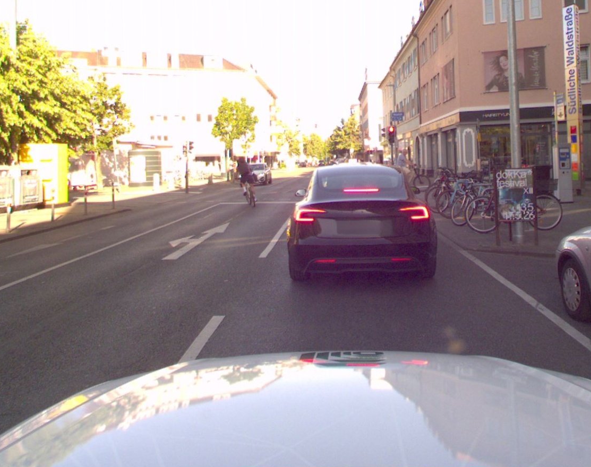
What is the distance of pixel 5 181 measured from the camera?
17479mm

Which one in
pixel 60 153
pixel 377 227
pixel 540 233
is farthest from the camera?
pixel 60 153

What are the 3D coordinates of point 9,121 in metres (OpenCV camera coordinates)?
(-9.41, -3.75, 17.50)

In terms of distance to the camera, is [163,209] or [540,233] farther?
[163,209]

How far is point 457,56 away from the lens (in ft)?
84.4

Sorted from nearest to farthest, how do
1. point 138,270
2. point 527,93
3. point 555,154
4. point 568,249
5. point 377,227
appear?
point 568,249 → point 377,227 → point 138,270 → point 555,154 → point 527,93

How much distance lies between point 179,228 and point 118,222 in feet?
11.3

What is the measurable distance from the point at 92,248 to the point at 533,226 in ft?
28.2

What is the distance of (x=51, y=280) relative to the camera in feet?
24.5

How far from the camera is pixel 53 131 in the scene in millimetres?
21421

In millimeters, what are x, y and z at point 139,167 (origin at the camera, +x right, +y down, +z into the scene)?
(-10980, -4821, 37415)

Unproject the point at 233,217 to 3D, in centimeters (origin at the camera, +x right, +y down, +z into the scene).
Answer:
(-165, -49, 1434)

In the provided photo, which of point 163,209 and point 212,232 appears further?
point 163,209

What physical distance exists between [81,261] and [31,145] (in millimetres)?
13632

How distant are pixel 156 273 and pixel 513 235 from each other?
565 cm

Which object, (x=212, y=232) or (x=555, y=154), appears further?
(x=555, y=154)

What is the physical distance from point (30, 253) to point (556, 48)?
24.2 meters

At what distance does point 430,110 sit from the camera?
3429cm

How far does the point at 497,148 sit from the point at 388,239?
93.4 ft

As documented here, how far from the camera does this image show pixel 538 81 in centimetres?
2421

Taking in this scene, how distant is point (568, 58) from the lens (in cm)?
1566

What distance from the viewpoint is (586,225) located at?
459cm

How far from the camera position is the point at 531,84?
2437 centimetres
